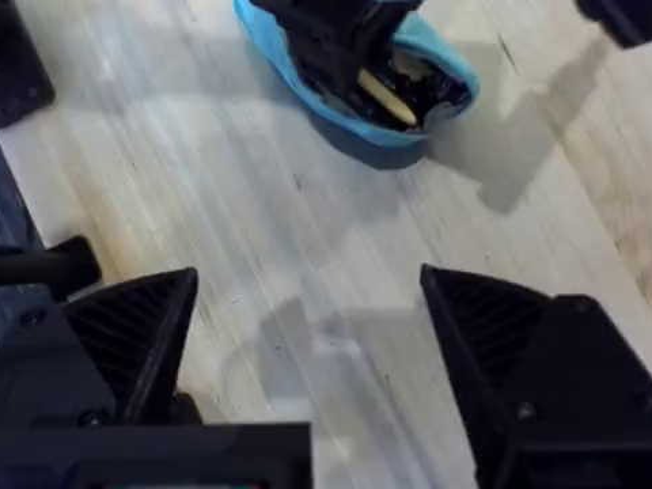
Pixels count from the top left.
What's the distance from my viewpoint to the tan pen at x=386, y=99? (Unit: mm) Maybe 385 millimetres.
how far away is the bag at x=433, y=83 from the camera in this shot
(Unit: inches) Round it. Estimated at 15 inches.
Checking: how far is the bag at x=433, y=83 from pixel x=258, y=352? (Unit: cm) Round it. Straight line: 27 centimetres.
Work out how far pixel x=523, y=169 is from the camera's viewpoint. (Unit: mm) Its depth is about 427 millimetres.
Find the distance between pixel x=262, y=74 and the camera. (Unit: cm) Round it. It's 44 centimetres away.
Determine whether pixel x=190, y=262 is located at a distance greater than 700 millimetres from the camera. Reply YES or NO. NO
